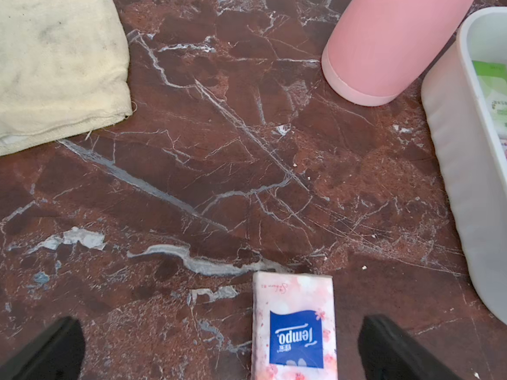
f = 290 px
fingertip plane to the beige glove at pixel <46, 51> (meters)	0.218
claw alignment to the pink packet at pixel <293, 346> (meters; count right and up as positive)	[0.044, -0.086]
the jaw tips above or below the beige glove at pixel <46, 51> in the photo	below
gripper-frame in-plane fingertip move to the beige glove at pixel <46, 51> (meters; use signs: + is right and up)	[-0.157, 0.053]
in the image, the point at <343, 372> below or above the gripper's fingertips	below
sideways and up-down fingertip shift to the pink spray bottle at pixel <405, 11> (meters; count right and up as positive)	[0.126, 0.085]
